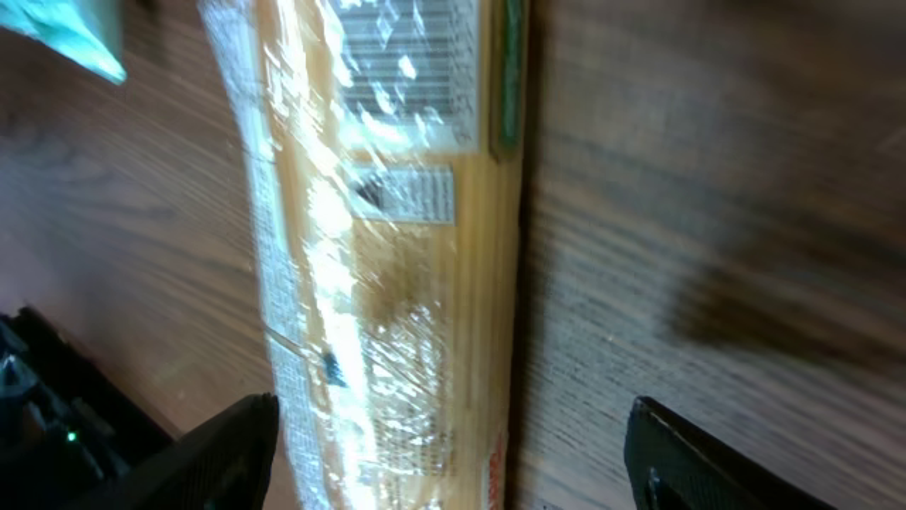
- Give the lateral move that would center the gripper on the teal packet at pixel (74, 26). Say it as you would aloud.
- left: twelve centimetres
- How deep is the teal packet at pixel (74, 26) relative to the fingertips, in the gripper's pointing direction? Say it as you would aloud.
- nine centimetres
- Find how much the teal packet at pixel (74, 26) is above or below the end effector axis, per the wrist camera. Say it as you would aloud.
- up: eight centimetres
